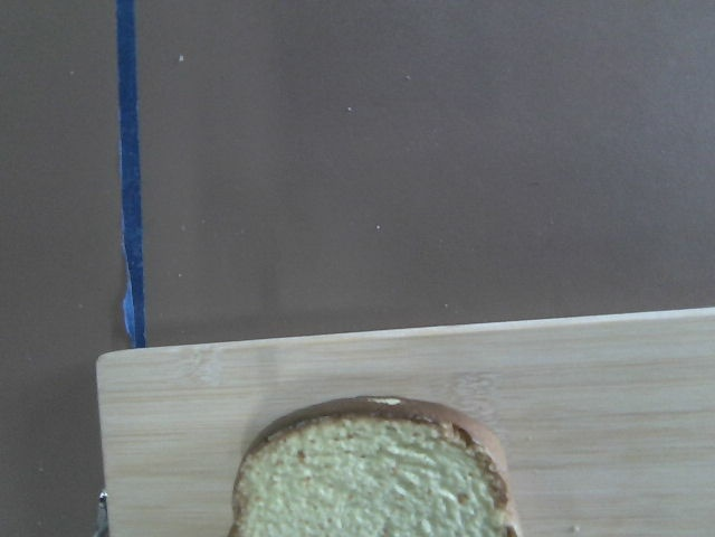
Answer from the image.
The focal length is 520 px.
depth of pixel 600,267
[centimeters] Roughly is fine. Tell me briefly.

21 cm from the camera.

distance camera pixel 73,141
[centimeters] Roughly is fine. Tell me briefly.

25 cm or so.

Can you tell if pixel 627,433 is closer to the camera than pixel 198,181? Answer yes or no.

yes

